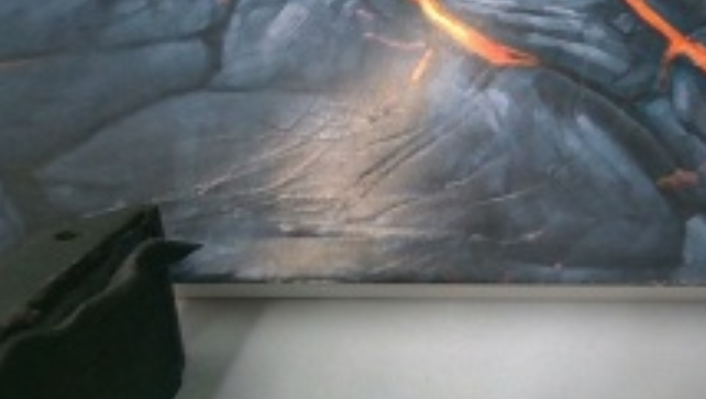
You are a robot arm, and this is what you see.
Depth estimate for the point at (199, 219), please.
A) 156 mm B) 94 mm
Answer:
B
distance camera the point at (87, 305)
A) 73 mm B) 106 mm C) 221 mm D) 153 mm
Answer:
A
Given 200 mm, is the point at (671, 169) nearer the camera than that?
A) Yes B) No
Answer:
A
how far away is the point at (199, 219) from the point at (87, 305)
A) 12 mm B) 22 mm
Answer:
B
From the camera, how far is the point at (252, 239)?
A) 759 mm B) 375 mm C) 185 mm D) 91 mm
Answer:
D
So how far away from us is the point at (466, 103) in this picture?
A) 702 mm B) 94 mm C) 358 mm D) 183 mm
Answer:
B
